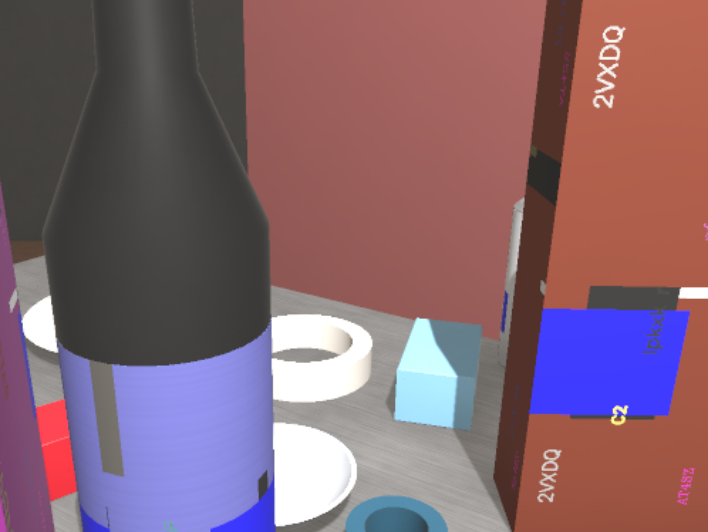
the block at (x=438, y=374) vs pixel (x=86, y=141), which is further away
Probably the block at (x=438, y=374).

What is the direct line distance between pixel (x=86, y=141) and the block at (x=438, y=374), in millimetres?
Just about 300 mm.

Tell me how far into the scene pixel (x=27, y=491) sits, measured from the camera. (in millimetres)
Looks like 300 mm.

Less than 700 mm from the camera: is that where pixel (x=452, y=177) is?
no

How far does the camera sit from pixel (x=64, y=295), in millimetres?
Pixel (x=64, y=295) sits about 219 mm away.

